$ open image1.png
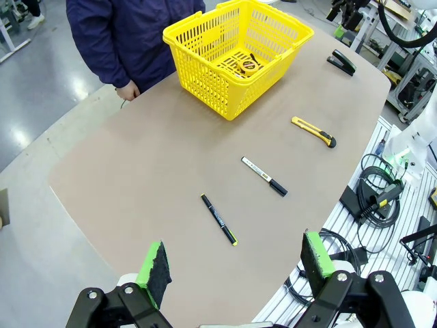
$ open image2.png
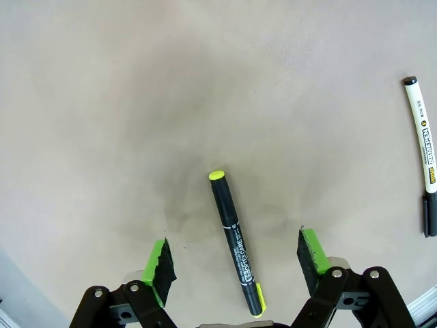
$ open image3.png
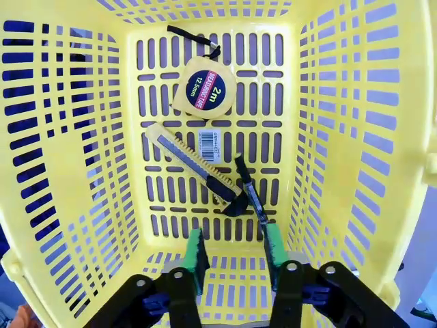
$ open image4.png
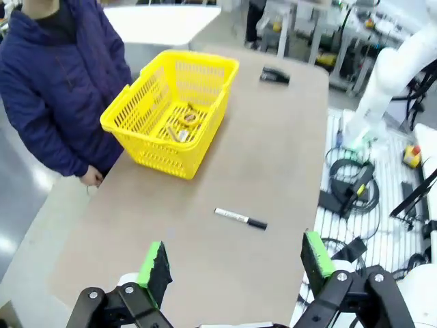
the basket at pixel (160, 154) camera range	58 centimetres
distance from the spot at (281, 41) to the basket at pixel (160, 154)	207 centimetres
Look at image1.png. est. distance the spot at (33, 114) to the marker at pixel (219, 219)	203 centimetres
